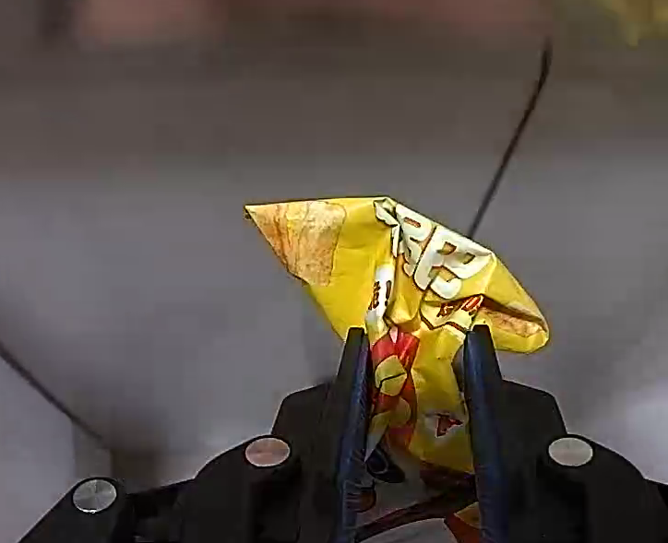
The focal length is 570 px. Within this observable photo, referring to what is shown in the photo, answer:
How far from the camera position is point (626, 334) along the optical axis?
1.910 ft

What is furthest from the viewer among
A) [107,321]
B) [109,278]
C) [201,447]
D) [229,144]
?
[201,447]

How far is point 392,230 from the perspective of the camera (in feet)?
0.395

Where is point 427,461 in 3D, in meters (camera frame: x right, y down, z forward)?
(0.019, 0.041, 0.115)

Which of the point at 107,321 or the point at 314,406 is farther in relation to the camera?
the point at 107,321

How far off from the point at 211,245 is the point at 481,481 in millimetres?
268

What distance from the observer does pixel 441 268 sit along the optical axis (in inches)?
4.71

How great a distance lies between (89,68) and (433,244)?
16.4 centimetres

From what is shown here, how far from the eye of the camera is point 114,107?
0.225 meters

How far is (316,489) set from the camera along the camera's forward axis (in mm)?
78

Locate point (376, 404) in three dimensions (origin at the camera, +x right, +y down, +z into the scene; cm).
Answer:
(0.9, 2.9, 12.3)

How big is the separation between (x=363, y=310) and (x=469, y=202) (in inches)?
8.33

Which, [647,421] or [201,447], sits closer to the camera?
[201,447]

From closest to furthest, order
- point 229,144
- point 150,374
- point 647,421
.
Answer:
point 229,144
point 150,374
point 647,421

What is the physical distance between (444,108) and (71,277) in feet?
0.827

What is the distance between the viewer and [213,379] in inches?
20.47

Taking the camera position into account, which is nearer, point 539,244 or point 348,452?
point 348,452

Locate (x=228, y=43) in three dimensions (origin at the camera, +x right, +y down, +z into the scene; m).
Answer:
(-0.037, -0.074, 0.175)

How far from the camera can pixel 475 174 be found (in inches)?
11.59

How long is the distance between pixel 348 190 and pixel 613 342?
17.80 inches

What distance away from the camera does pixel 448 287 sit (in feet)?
0.392

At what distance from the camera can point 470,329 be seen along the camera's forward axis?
0.120m
